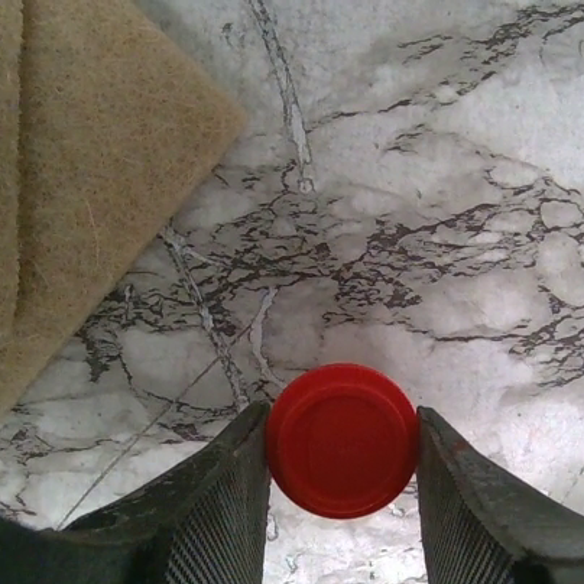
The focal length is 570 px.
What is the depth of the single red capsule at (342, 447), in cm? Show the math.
Actual size ≈ 3.6 cm
Opposite edges: (342, 363), (342, 518)
Size in the image = 518 − 363 = 155 px
Depth = focal length × actual size / size in the image = 570 × 3.6 / 155 = 13.2 cm
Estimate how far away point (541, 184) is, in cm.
16.4
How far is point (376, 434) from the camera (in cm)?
12.9
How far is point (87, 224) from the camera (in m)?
0.151
